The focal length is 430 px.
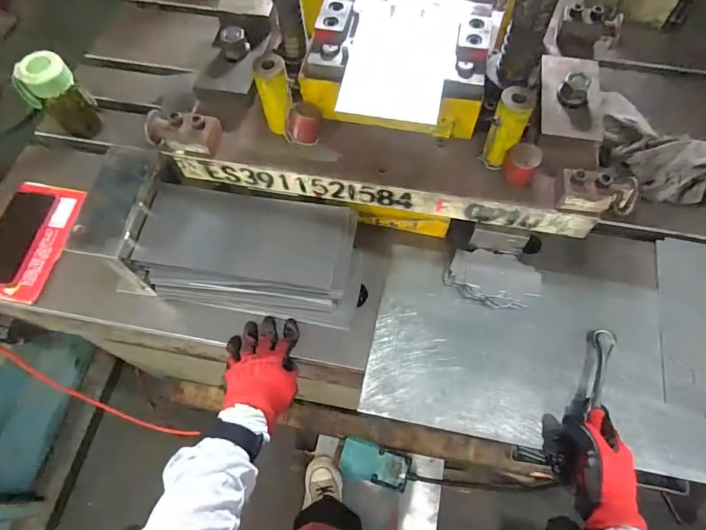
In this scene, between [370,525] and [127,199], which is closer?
[127,199]

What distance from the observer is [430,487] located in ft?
4.084

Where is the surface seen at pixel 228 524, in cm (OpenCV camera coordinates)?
(-11.3, 23.7, 38.5)

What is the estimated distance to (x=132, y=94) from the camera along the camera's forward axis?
813 mm

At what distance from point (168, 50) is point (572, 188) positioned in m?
0.864

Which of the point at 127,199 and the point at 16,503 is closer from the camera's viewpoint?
the point at 127,199

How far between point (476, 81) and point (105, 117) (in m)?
0.649

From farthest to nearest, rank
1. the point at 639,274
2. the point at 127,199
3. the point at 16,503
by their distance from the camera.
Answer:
the point at 16,503 > the point at 639,274 > the point at 127,199

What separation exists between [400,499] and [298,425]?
0.375 metres

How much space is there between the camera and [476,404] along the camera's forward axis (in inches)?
22.12

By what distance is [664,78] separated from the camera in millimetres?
858

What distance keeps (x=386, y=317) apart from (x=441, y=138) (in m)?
0.263

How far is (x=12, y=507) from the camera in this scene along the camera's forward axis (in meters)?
1.262

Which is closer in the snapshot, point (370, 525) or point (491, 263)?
point (491, 263)

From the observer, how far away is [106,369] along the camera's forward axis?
152.0 centimetres

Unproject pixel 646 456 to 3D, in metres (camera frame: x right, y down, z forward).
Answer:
(0.391, 0.255, 0.541)

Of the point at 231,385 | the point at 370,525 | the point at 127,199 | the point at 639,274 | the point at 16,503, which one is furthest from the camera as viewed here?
the point at 16,503

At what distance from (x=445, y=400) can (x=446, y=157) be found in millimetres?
330

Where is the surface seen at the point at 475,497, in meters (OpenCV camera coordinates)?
(0.401, 0.762, 1.351)

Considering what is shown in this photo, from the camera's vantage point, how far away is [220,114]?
0.667m

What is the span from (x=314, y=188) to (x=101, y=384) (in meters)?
1.337

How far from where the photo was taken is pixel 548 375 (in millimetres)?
585

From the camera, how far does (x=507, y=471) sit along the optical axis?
3.800 ft
